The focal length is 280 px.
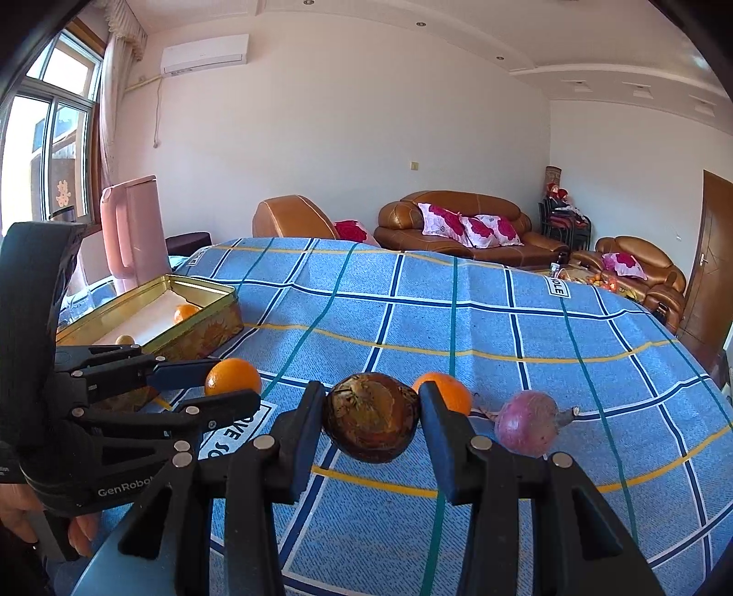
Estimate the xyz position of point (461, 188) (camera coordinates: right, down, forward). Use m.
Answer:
(1.059, -1.472, 2.899)

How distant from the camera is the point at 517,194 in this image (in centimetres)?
323.7

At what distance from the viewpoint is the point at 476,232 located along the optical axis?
2340 mm

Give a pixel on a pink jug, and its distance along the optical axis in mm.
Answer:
[135, 229], 354 mm

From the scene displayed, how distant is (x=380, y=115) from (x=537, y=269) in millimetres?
2179

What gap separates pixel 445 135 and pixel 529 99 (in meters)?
1.866

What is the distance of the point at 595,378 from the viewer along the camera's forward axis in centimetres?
21.9

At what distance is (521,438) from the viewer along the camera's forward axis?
15.1 centimetres

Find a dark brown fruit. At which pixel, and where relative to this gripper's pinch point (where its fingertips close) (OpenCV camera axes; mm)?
[371,417], offset (-1, 2, -28)

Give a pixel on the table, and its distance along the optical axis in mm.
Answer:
[504,321], 310 mm

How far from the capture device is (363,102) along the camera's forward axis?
2.107 meters

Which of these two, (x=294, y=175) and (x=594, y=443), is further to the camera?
(x=294, y=175)

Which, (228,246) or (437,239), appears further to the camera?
(437,239)

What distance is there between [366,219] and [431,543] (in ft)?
9.123

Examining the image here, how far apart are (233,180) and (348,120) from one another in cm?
118.1

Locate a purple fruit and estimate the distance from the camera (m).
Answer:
[526, 421], 0.153 m

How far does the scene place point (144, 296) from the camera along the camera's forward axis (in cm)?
33.6

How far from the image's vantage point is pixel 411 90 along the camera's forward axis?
2183 millimetres

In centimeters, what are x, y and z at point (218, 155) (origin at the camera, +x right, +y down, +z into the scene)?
(-129.1, -136.6, 186.5)

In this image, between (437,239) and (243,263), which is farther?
(437,239)

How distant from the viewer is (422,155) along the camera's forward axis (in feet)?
8.463
